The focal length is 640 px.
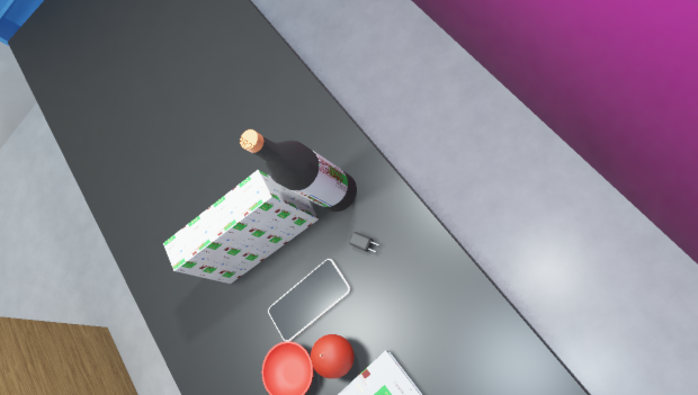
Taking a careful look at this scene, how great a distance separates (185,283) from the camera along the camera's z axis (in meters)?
1.286

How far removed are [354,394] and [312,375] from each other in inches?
3.11

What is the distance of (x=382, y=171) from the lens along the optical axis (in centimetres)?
116.0

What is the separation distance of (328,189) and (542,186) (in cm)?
94.4

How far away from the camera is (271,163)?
97.9 centimetres

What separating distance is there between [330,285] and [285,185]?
225 millimetres

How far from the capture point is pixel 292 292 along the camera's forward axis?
116.7 centimetres

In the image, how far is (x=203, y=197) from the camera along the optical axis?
132.2cm

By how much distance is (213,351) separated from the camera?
3.991 ft

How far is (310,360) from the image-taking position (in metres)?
1.096

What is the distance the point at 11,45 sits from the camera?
174.9 centimetres

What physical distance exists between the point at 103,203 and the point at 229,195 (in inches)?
20.08

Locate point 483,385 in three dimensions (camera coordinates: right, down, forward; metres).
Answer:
(0.207, 0.290, 0.994)

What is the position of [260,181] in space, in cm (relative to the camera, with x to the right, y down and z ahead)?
(-14.8, -2.6, 106.0)

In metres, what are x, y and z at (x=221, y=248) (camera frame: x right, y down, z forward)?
(-0.223, 0.088, 1.104)

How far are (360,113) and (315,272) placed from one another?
1.077 meters

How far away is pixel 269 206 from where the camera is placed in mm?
1066
